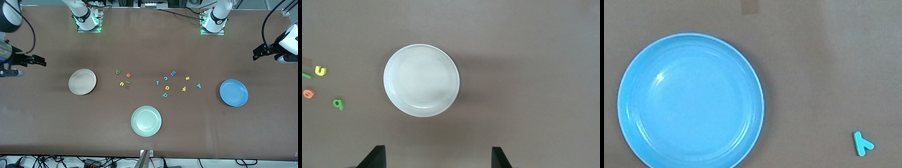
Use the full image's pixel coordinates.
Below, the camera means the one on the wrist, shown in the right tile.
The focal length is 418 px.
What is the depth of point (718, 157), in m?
0.58
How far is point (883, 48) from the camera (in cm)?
56.1
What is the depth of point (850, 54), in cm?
56.4
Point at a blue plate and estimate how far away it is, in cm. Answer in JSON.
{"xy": [692, 105], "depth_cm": 57.8}
